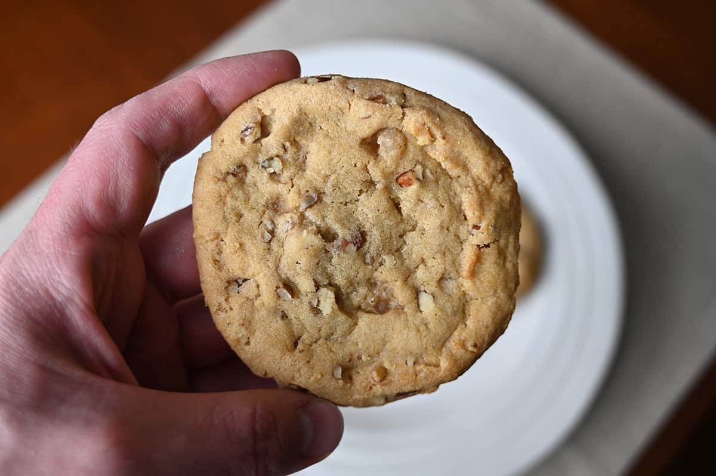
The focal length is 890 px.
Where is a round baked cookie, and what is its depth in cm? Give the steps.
Position in the image: (357, 238)
Edges: (222, 124), (483, 350)
Span in pixels = √((483 - 222)² + (350 - 124)²) = 345 px
True span ≈ 8.1 cm
Distance from the camera = focal length · true span / span in pixels = 890 · 8.1 / 345 = 20.9 cm
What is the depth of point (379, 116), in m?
0.207
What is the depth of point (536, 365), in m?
0.283
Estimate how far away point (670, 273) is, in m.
0.302
